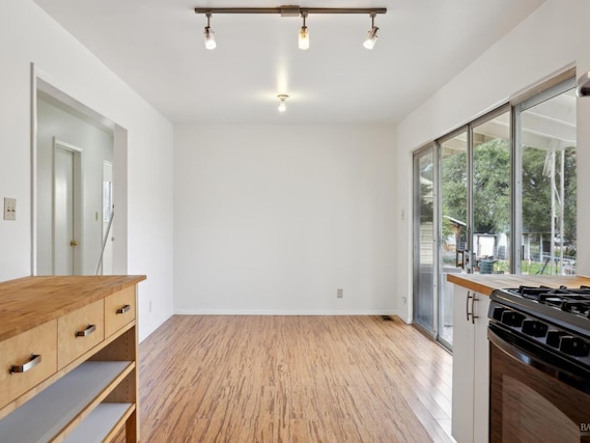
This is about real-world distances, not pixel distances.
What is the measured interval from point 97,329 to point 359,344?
2.73 m

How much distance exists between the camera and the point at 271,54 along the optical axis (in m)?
2.76

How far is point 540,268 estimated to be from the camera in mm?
2351

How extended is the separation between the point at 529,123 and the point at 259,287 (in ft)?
11.6

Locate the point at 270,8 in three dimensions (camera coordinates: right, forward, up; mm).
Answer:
(-153, 2160, 1297)

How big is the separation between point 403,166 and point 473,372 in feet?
10.6

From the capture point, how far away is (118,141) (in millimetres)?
3405

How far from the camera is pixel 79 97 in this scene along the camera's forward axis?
256 centimetres

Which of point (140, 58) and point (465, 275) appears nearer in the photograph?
point (465, 275)

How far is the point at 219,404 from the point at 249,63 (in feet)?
8.58

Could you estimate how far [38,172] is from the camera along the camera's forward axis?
366 centimetres

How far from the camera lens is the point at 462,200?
3.35m

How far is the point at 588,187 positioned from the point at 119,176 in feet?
11.6

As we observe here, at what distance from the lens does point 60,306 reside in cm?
127

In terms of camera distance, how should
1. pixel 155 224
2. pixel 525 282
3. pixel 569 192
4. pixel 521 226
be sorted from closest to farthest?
1. pixel 525 282
2. pixel 569 192
3. pixel 521 226
4. pixel 155 224

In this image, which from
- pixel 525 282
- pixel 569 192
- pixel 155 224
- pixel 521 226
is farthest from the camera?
pixel 155 224

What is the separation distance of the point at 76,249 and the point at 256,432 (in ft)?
11.4

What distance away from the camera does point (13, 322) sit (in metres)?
1.06

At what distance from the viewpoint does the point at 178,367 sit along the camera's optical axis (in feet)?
9.98

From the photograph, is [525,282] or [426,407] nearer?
[525,282]

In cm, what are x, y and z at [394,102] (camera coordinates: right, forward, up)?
(109, 392, 131)

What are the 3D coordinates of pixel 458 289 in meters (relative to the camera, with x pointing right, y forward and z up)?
(0.88, 1.94, -0.37)
